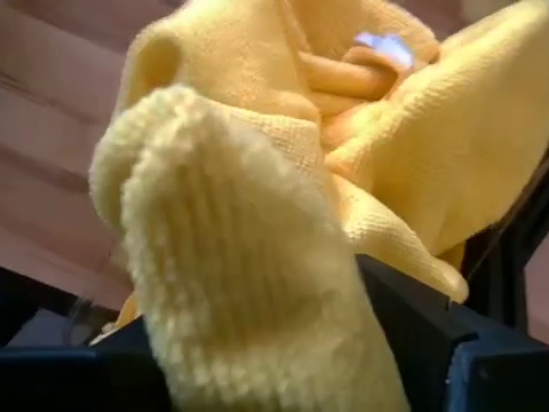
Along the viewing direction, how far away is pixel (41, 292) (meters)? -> Roughly 0.284 m.
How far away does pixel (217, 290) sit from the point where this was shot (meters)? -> Looks like 0.066 m.
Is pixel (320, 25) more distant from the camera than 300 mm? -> no
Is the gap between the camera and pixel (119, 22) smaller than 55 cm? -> yes
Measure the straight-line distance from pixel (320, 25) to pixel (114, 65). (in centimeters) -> I'd say 13.7 cm.
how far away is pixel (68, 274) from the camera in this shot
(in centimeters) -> Somewhere near 28.0 cm.
